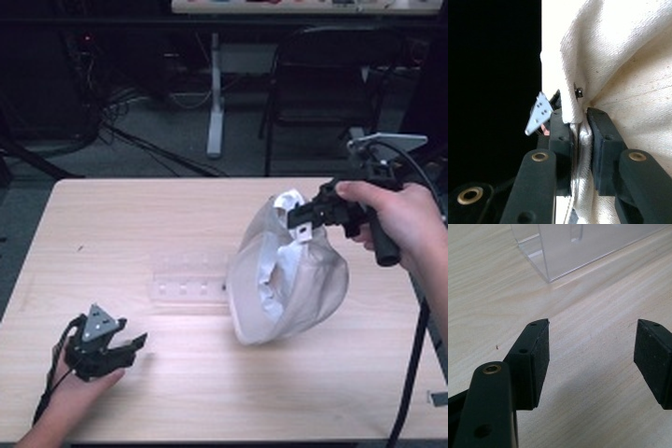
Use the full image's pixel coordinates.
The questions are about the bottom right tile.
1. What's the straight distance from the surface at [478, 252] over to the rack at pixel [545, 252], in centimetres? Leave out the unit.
9.2
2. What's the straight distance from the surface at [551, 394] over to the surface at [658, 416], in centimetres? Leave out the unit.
6.6
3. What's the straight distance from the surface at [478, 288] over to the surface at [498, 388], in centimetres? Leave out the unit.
14.0
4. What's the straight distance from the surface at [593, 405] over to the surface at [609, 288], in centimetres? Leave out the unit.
9.7
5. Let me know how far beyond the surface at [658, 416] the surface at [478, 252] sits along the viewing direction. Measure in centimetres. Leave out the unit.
9.1
